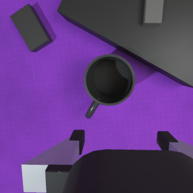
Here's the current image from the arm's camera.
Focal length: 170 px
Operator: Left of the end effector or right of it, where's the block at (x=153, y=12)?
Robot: right
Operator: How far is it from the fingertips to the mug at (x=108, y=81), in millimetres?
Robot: Around 158 millimetres, I'd say.
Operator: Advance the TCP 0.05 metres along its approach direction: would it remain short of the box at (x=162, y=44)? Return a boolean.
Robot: True
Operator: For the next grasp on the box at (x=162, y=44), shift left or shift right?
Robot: Hmm, right.
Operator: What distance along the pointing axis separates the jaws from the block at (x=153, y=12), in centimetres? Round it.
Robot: Close to 9 centimetres.
